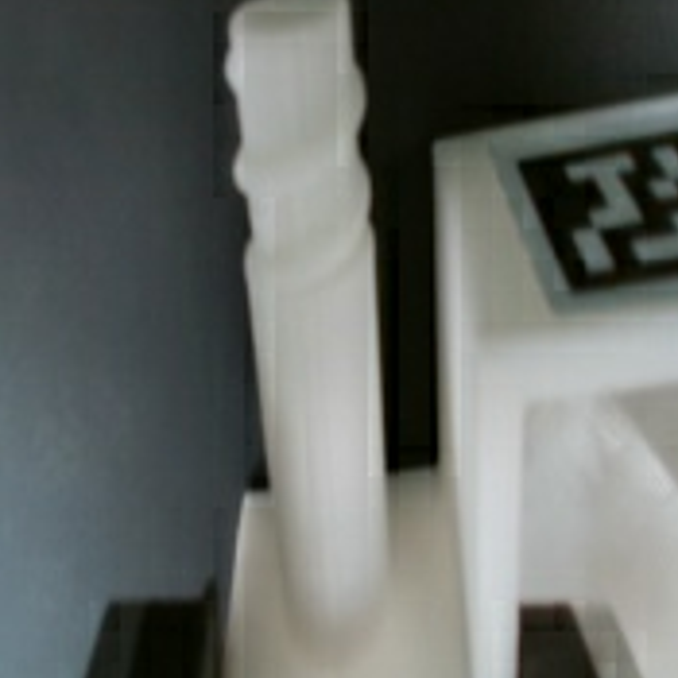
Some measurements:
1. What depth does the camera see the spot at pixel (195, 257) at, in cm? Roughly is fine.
9
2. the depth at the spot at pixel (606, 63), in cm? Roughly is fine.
8
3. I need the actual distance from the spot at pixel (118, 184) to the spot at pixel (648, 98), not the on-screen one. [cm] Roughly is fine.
7
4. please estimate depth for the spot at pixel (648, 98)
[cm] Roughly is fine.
8
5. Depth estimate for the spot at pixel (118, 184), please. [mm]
83
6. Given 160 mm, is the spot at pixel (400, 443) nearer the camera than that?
Yes.
